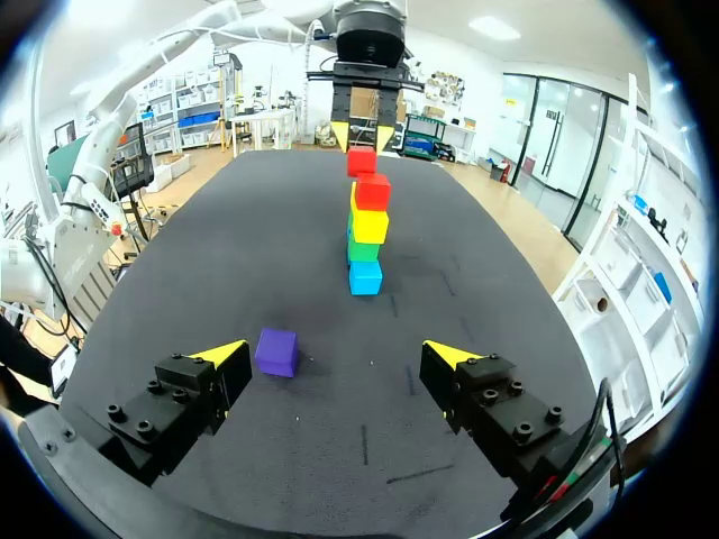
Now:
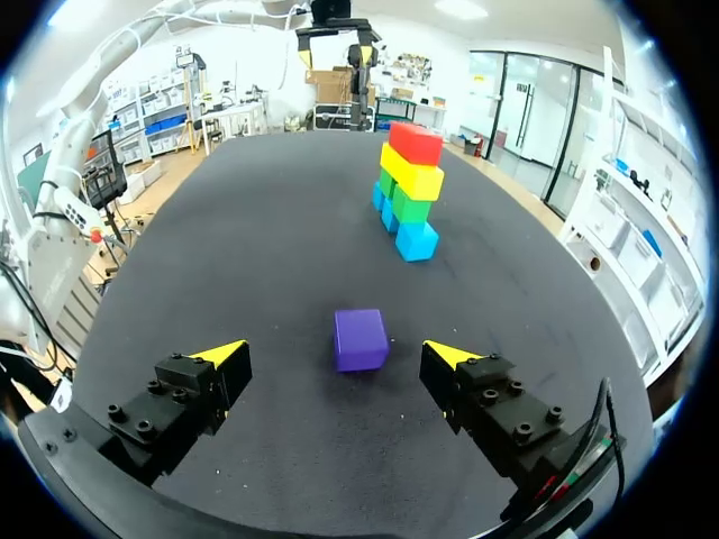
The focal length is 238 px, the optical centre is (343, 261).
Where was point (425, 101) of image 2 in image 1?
[455, 121]
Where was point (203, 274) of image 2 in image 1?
[192, 281]
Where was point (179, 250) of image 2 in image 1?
[179, 258]
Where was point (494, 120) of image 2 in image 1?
[523, 146]
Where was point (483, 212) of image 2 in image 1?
[460, 250]
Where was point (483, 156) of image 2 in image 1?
[509, 182]
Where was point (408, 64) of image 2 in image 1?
[441, 83]
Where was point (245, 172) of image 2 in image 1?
[248, 191]
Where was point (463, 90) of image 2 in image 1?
[494, 113]
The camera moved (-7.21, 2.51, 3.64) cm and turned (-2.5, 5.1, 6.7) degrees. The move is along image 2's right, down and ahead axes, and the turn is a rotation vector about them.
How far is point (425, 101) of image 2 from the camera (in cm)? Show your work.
In image 1: (455, 121)
Lens distortion: too large to triangulate
Estimated depth ≈ 379.8 cm
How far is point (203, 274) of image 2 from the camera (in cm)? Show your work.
In image 1: (192, 281)
Lens distortion: too large to triangulate
Estimated depth ≈ 20.1 cm
